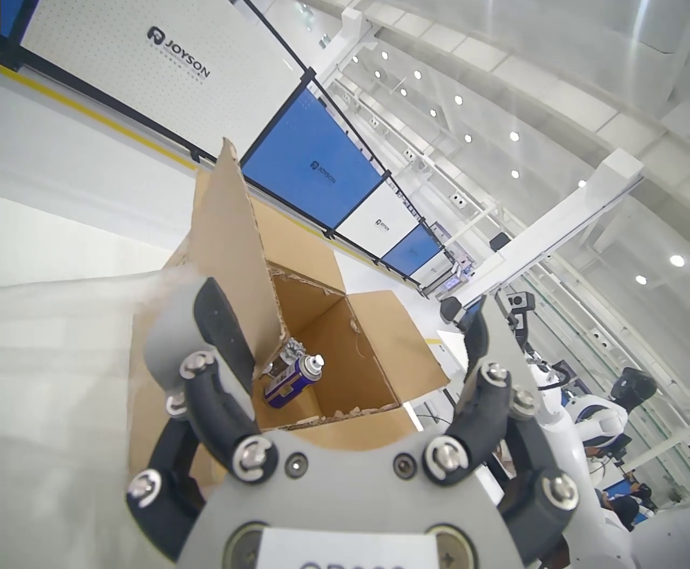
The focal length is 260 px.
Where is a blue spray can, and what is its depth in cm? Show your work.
Position in the image: (303, 374)
Edges: (286, 369), (302, 390)
Apparent size = sqrt((302 - 286)**2 + (390 - 369)**2) = 26 px
Real size ~ 3.9 cm
Depth = focal length * real size / apparent size = 260 * 3.9 / 26 = 39.0 cm
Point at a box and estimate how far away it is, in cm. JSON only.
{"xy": [295, 303], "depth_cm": 48.6}
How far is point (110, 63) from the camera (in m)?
1.391
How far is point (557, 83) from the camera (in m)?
4.590
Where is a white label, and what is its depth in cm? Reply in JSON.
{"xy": [283, 548], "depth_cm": 4.5}
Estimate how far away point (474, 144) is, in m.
6.866
